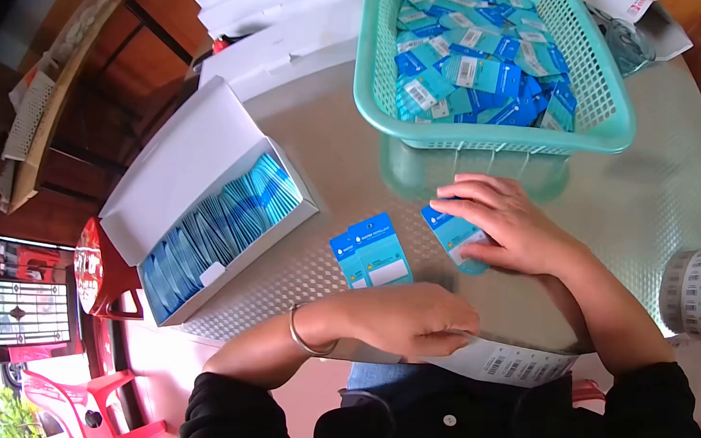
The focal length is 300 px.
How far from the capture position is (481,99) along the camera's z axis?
0.295 meters

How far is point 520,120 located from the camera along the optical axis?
0.915ft

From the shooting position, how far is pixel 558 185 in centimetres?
34.9

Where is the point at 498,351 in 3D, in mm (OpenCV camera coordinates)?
(138, 125, 233)

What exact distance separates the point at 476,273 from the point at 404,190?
17.9 cm

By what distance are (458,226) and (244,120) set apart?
0.885 feet

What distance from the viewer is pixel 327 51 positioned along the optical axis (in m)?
0.341

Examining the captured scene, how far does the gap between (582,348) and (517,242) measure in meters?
0.204

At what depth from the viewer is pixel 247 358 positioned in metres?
0.258

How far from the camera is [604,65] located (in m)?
0.211

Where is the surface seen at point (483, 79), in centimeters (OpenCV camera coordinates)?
(14.8, -17.0, 29.3)

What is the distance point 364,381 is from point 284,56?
18.58 inches

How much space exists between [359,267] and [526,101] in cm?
27.4

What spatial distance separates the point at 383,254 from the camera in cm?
31.6

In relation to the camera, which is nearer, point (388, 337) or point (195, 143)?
point (388, 337)

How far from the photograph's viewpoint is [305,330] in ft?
0.801

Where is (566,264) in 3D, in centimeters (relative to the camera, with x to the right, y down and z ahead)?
(20.3, 4.0, 22.2)

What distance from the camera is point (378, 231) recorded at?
12.62 inches

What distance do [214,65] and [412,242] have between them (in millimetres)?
398
